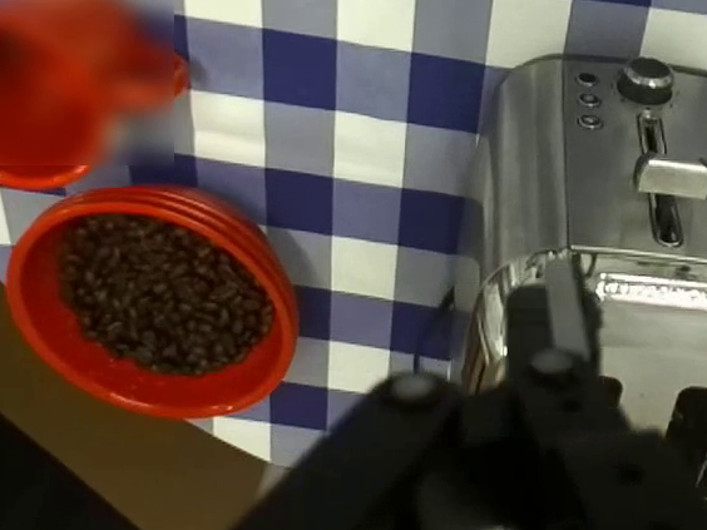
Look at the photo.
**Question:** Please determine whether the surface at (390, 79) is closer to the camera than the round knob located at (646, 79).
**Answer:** nope

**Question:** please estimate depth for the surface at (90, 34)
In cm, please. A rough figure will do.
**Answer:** 48 centimetres

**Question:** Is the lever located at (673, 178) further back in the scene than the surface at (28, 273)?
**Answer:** nope

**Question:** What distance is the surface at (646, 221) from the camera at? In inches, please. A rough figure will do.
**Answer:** 14 inches

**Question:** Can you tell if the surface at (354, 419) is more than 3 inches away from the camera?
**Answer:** yep

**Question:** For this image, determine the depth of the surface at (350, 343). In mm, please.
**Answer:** 629 millimetres

